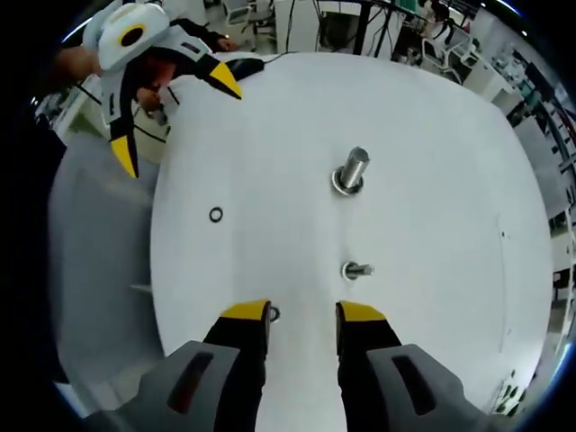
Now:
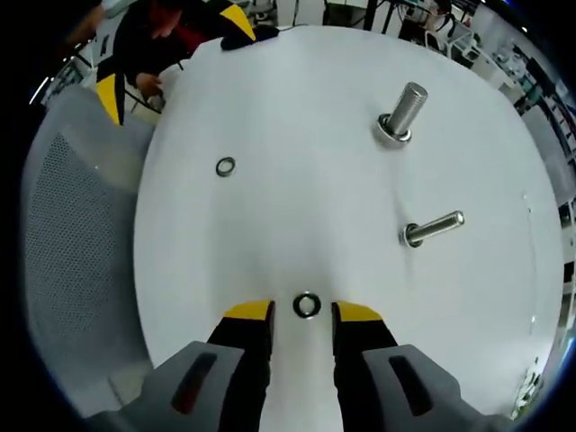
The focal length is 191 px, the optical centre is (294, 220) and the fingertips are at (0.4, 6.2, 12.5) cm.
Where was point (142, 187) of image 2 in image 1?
[154, 221]
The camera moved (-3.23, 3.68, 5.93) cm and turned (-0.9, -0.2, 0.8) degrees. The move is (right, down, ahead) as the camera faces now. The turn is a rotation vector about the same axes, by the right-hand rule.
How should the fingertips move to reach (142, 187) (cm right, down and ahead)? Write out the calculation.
In image 1: (154, 221)
Lens distortion: too large to triangulate
Estimated depth: about 15.3 cm
Right of the camera: about -16.1 cm
Down from the camera: about -3.4 cm
Offset = (right, down, depth) - fingertips = (-16.1, -3.4, 15.3) - (0.4, 6.2, 12.5) = (-16.5, -9.6, 2.8) cm
Between the fingers? no
